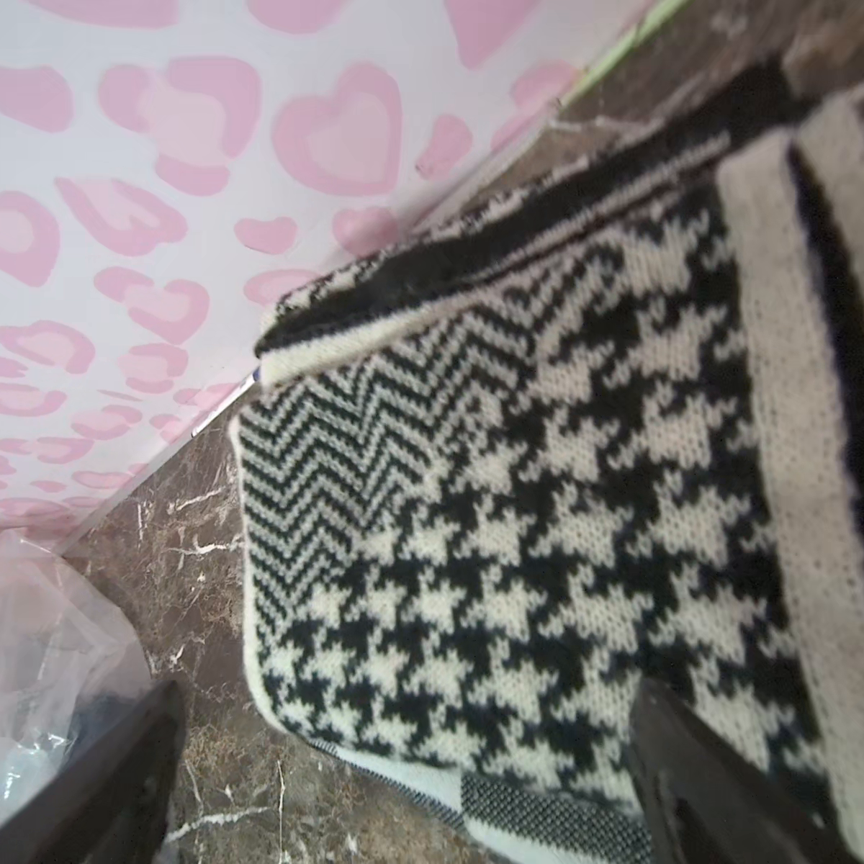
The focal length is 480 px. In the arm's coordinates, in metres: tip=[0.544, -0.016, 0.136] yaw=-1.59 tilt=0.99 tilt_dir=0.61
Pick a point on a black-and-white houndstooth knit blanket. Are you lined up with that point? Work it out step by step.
Black-and-white houndstooth knit blanket: pixel (603, 442)
Going straight down, the gripper lands at: (547, 671)
Offset right in the image ≈ 0.025 m
Offset up in the image ≈ 0.058 m
Image right, in the arm's axes = (cos(yaw), sin(yaw)) = (cos(-1.59), sin(-1.59)) = (-0.019, -1.000)
Image up, in the arm's axes = (-sin(yaw), cos(yaw)) = (1.000, -0.019)
Move = offset right × image right + offset up × image up = 0.025 × (-0.019, -1.000) + 0.058 × (1.000, -0.019) = (0.058, -0.026) m
Goal = tip + move = (0.544, -0.016) + (0.058, -0.026) = (0.602, -0.042) m
Distance to move = √(0.058² + (-0.026)²) = 0.064 m
Lined up (within 0.02 m)? 0.064 ≥ 0.02, so no
